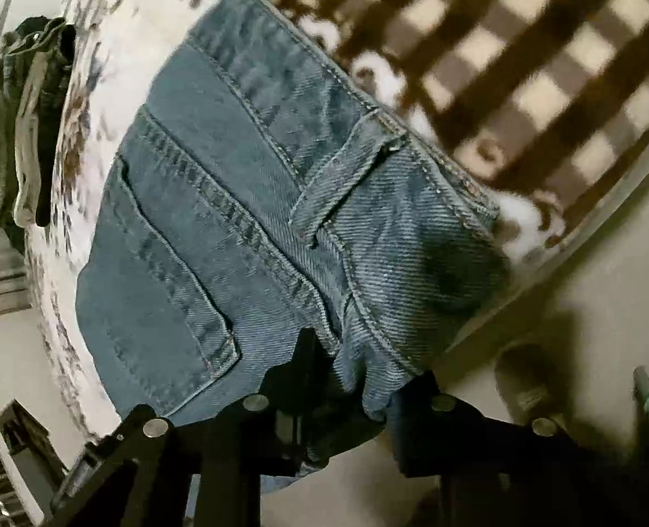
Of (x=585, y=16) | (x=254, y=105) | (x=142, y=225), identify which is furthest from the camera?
(x=142, y=225)

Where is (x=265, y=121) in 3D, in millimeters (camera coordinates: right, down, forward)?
(-24, -55, 123)

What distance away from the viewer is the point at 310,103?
0.362 feet

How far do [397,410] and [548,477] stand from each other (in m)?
0.039

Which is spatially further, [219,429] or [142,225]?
[142,225]

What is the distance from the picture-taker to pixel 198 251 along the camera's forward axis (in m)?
0.158

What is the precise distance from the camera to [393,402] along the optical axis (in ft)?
0.251

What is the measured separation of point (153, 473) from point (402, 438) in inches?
2.06

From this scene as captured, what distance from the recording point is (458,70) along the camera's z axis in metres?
0.095

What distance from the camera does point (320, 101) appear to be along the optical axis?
0.108 meters

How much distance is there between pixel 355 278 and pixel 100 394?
2.007 ft

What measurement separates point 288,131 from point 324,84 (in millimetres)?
22

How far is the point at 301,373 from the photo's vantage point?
0.284ft

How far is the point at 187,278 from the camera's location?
0.546ft

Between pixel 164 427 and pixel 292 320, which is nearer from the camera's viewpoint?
pixel 164 427

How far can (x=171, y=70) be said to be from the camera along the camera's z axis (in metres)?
0.153

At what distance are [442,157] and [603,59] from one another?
7.0 cm

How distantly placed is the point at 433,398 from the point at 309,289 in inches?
2.41

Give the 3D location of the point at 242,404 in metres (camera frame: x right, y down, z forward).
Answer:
(-0.020, 0.034, 0.075)

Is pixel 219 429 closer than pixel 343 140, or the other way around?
pixel 219 429

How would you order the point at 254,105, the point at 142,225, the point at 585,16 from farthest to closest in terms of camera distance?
the point at 142,225 → the point at 254,105 → the point at 585,16

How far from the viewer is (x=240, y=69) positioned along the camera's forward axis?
4.96 inches

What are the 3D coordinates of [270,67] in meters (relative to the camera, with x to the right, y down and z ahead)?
(-0.023, -0.077, 0.117)
